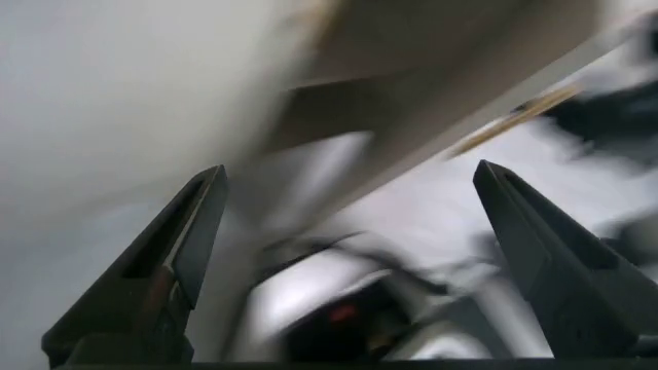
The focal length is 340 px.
| pixel (181,176)–pixel (128,221) distance (centimetres) | 18.8 |
| measured depth of pixel (181,176) (centimetres) | 61.0 |
| pixel (128,221) range from camera (centimetres) | 68.8 |
